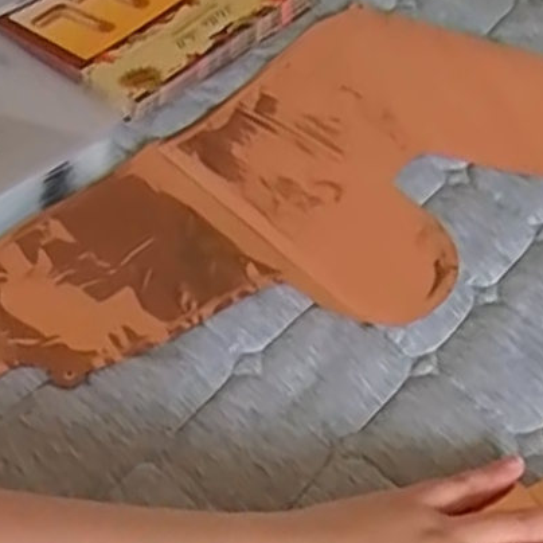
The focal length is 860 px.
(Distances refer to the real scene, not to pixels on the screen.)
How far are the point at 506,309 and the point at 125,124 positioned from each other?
25.7cm

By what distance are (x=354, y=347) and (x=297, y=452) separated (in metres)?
0.07

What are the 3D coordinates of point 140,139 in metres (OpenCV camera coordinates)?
(-0.082, -0.083, 0.543)

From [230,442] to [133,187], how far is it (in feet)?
0.58

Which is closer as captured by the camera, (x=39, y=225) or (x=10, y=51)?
(x=39, y=225)

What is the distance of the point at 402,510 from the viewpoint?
372mm

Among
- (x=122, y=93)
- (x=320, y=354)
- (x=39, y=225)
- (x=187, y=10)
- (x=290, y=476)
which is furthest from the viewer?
(x=187, y=10)

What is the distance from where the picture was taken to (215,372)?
17.15 inches

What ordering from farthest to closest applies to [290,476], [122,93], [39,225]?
[122,93] > [39,225] > [290,476]

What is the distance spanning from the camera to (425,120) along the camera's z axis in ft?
1.87

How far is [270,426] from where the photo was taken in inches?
16.56

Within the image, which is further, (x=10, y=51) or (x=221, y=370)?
(x=10, y=51)

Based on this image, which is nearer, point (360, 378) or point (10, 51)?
point (360, 378)

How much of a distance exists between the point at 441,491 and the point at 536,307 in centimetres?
13.8

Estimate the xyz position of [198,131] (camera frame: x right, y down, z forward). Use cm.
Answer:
(-4.7, -9.0, 55.4)

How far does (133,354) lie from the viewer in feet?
1.45

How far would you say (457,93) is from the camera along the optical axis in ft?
1.94

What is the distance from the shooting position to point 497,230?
0.51 metres

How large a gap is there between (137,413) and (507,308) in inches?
8.23

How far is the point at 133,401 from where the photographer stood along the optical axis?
16.64 inches

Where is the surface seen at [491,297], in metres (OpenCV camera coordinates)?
(0.122, 0.015, 0.481)

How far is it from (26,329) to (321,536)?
0.19 m

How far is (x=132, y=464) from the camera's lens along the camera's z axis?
40.7 centimetres
